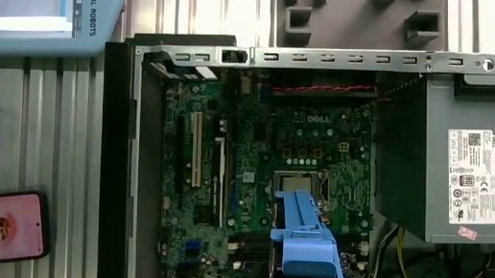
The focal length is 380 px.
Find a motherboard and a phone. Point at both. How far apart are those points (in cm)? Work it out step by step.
Motherboard: pixel (226, 178), depth ≈ 37.9 cm
Phone: pixel (9, 221), depth ≈ 43.9 cm
Gap in the image plane ≈ 26.9 cm
Depth gap = 43.9 - 37.9 = 6.0 cm
Distance = √(gap in the image plane² + depth gap²) = √(26.9² + 6.0²) = 27.6 cm
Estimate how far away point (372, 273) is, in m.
0.445
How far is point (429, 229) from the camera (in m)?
0.309
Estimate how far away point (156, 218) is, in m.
0.407
